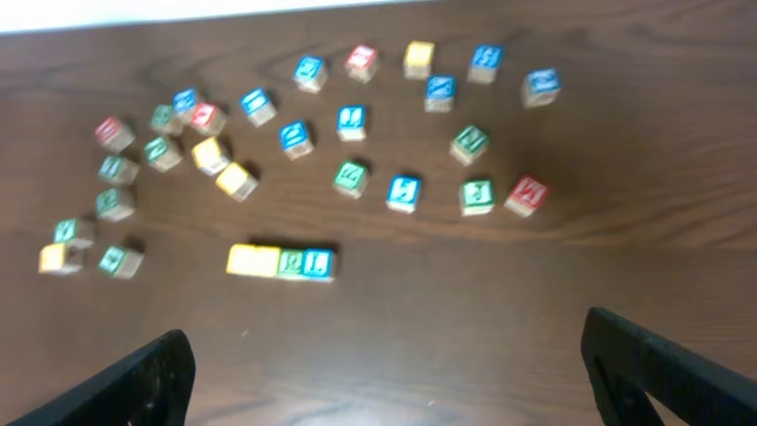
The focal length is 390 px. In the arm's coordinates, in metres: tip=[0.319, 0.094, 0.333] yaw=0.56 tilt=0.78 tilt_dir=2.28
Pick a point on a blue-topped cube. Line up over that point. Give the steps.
Blue-topped cube: pixel (403, 194)
Where the gripper would land: (421, 348)
Offset right in the image ≈ -0.014 m
Offset up in the image ≈ 0.164 m
Image right, in the arm's axes = (cos(yaw), sin(yaw)) = (cos(0.56), sin(0.56)) = (0.847, 0.531)
Image up, in the arm's axes = (-sin(yaw), cos(yaw)) = (-0.531, 0.847)
Move = offset right × image right + offset up × image up = -0.014 × (0.847, 0.531) + 0.164 × (-0.531, 0.847) = (-0.099, 0.131) m
New position = tip + move = (0.319, 0.094) + (-0.099, 0.131) = (0.220, 0.225) m
Distance to move = √((-0.099)² + 0.131²) = 0.164 m
Lined up already (within 0.02 m)? 0.164 ≥ 0.02, so no
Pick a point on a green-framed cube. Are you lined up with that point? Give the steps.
Green-framed cube: pixel (477, 189)
Where the gripper would land: (421, 348)
Offset right in the image ≈ 0.067 m
Offset up in the image ≈ 0.165 m
Image right, in the arm's axes = (cos(yaw), sin(yaw)) = (cos(0.56), sin(0.56)) = (0.847, 0.531)
Image up, in the arm's axes = (-sin(yaw), cos(yaw)) = (-0.531, 0.847)
Move = offset right × image right + offset up × image up = 0.067 × (0.847, 0.531) + 0.165 × (-0.531, 0.847) = (-0.031, 0.175) m
New position = tip + move = (0.319, 0.094) + (-0.031, 0.175) = (0.288, 0.269) m
Distance to move = √((-0.031)² + 0.175²) = 0.178 m
Lined up (within 0.02 m)? 0.178 ≥ 0.02, so no
